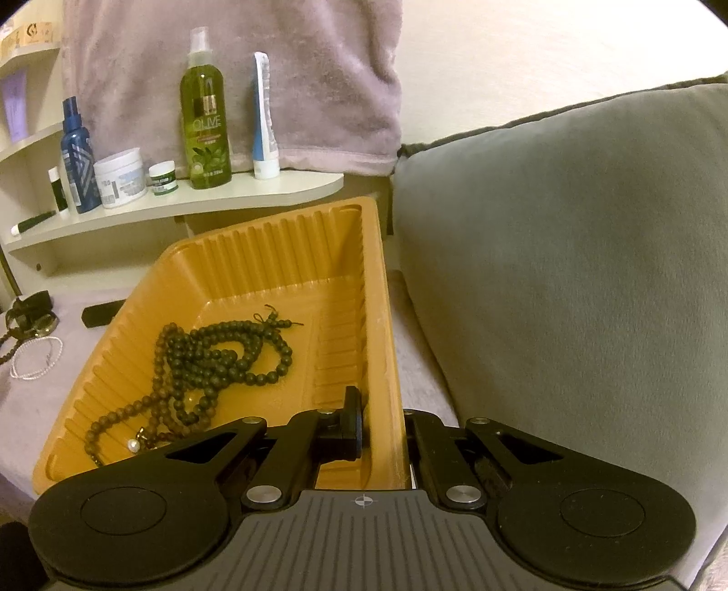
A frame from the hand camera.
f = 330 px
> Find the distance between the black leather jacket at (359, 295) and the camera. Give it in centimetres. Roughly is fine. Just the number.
black leather jacket not visible
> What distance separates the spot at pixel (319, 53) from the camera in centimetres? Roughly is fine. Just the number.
27
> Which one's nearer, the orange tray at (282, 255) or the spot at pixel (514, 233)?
spot at pixel (514, 233)
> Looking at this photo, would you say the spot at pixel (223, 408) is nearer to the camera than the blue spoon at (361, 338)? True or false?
not in the image
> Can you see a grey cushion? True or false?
true
